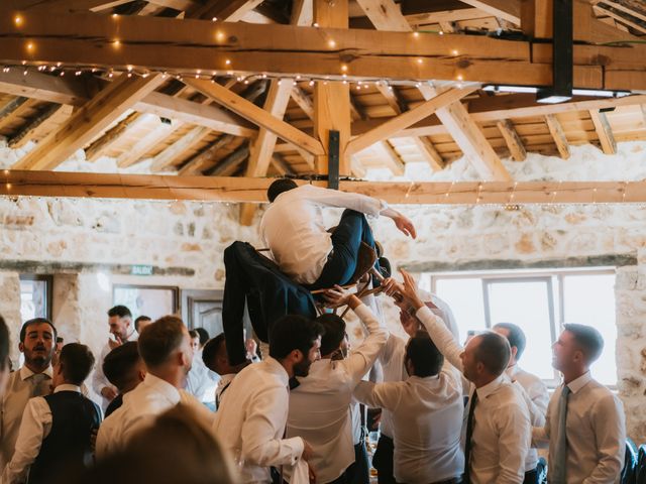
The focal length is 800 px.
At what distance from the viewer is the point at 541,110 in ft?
26.7

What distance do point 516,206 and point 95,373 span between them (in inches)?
189

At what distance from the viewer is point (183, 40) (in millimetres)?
4406

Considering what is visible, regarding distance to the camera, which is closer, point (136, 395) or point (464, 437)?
point (136, 395)

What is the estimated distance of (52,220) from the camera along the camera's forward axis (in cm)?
842

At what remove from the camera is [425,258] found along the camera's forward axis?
31.9 ft

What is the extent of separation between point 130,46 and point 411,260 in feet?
19.6

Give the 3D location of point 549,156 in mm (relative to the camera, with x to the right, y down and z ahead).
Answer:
(2613, -983, 9281)

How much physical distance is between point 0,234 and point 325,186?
10.8 feet

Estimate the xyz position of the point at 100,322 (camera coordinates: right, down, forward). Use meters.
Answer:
(-2.41, 0.87, 8.73)

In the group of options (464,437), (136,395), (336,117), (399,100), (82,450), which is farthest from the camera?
(399,100)

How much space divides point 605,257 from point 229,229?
470cm

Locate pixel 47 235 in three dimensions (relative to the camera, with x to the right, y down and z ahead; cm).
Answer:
(-285, -7, 835)

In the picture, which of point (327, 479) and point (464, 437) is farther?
point (464, 437)

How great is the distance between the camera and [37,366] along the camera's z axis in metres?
4.46

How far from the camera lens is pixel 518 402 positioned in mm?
3545

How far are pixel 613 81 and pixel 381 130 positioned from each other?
118 inches

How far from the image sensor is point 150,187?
23.5 feet

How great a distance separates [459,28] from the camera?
824 cm

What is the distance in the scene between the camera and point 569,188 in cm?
757

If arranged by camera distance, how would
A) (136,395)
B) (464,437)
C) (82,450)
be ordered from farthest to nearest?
(464,437), (82,450), (136,395)

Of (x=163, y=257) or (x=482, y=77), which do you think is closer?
(x=482, y=77)

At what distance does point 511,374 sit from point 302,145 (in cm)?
311
